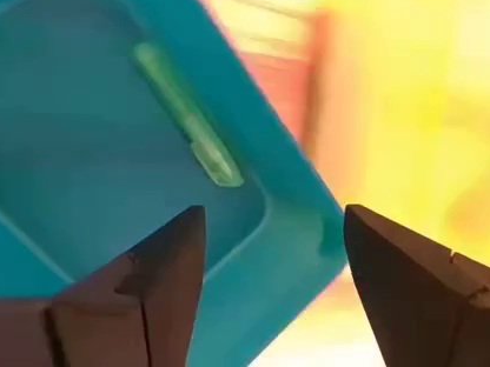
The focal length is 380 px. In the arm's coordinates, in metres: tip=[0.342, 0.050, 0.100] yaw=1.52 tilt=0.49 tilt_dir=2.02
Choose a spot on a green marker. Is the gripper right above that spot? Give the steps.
Green marker: pixel (207, 147)
Where the gripper would land: (177, 172)
Error right in the picture ≈ 0.014 m
Error up in the picture ≈ 0.014 m
Picture right, in the arm's axes = (cos(yaw), sin(yaw)) = (cos(1.52), sin(1.52)) = (0.051, 0.999)
Picture up, in the arm's axes = (-sin(yaw), cos(yaw)) = (-0.999, 0.051)
Move = error right * picture right + error up * picture up = 0.014 * (0.051, 0.999) + 0.014 * (-0.999, 0.051) = (-0.013, 0.015) m
Target = tip + move = (0.342, 0.050) + (-0.013, 0.015) = (0.329, 0.065) m
Distance to move = sqrt((-0.013)^2 + 0.015^2) = 0.01985 m
Lined up (within 0.02 m)? 0.01985 < 0.02, so yes
